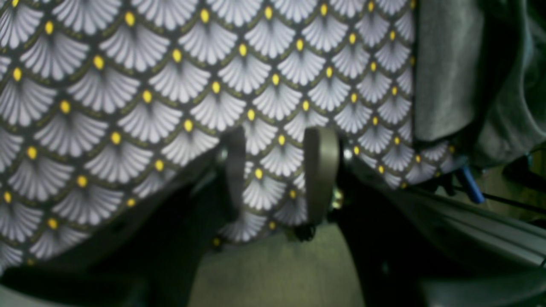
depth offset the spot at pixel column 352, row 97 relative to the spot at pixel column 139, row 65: 4.2 centimeters
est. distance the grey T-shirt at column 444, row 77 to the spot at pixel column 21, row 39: 25.1 centimeters
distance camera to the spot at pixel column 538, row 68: 18.3 centimeters
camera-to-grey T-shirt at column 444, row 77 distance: 16.4 centimeters
